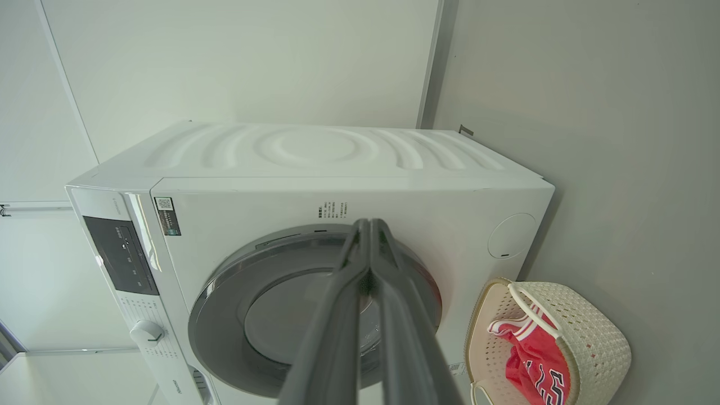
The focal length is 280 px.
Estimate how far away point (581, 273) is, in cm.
46.4
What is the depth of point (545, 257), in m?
0.545
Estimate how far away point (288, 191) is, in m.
0.424
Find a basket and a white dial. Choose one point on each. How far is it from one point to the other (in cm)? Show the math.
Basket: at (591, 342), depth ~ 37.8 cm
White dial: at (146, 332), depth ~ 49.2 cm
Offset in the image plane ~ 70.8 cm
Depth offset = 49.2 - 37.8 = 11.4 cm
Straight-line distance = sqrt(offset in the image plane**2 + depth offset**2) = sqrt(70.8**2 + 11.4**2) = 71.7 cm
